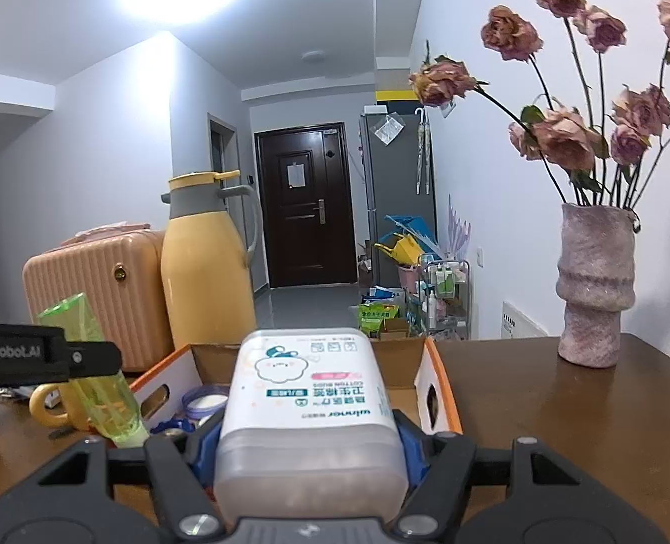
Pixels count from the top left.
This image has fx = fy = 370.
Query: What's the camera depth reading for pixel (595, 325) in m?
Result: 0.458
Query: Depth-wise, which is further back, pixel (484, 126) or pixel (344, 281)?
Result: pixel (344, 281)
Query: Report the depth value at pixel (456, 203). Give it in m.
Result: 2.272
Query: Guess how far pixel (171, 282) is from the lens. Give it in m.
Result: 0.525
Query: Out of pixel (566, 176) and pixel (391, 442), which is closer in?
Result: pixel (391, 442)
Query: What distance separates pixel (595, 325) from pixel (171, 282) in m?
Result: 0.644
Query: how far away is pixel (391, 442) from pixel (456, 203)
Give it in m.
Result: 2.352
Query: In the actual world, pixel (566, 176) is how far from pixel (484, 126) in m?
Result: 0.761
